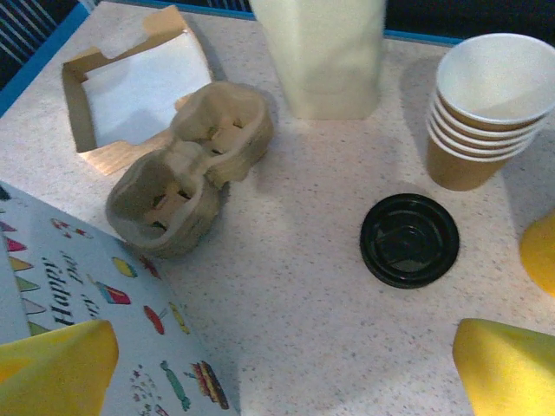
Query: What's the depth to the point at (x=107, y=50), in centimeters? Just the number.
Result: 63
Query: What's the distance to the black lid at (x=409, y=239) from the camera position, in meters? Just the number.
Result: 0.33
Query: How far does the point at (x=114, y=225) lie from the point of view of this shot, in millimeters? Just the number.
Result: 354
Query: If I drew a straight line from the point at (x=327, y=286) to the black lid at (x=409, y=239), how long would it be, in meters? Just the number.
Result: 0.10
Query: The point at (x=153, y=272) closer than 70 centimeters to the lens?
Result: yes
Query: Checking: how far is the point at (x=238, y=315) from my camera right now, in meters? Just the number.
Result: 0.37
